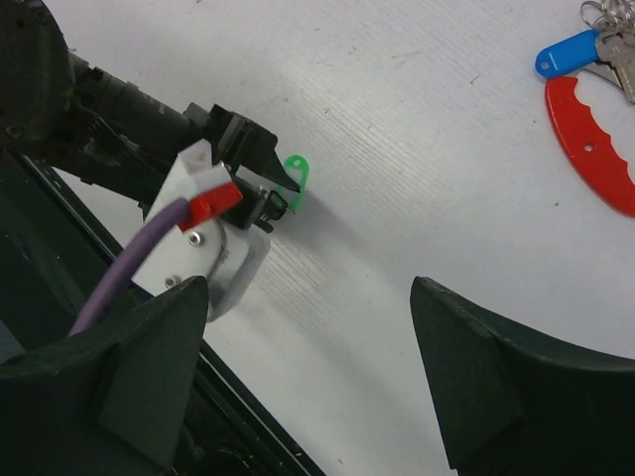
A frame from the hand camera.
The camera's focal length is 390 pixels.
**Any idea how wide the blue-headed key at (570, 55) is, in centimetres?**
about 2.3 cm

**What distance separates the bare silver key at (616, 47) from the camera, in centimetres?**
about 27.2 cm

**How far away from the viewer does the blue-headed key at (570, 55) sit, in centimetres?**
about 27.6 cm

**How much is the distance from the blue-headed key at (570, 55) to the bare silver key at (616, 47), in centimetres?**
about 3.0 cm

